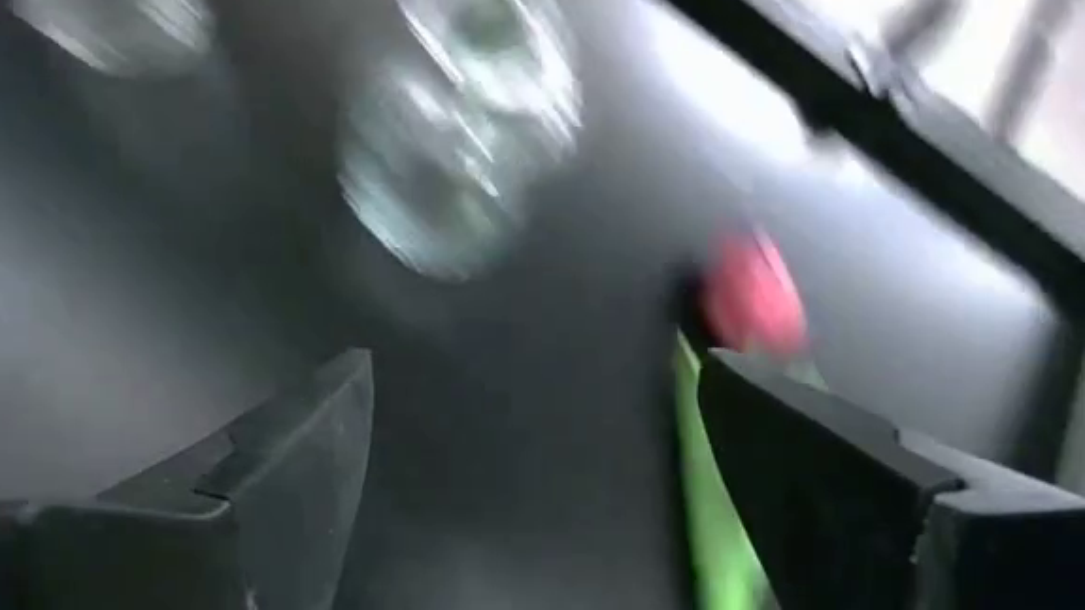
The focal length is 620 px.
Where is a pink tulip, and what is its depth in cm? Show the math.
Location: (750, 299)
Edges: (704, 316), (795, 284)
Apparent size = √((795 - 704)² + (316 - 284)²) = 96 px
True size ≈ 3.6 cm
Distance = focal length · true size / apparent size = 620 · 3.6 / 96 = 23.2 cm
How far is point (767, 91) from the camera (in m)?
0.295
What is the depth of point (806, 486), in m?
0.077
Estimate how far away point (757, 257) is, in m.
0.242
